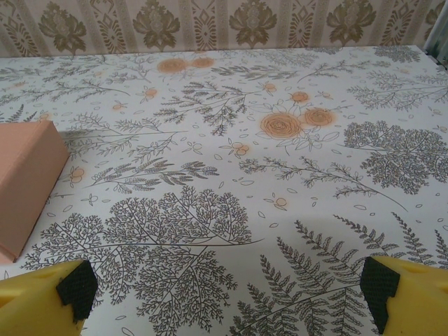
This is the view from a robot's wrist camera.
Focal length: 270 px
Prompt: The gripper must shift which way to line up with the box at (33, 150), left or right?
Response: left

Prompt: How much further along its pointing direction must the tool tip go to reach the level of the box? (Unit: m)
Response: approximately 0.122 m

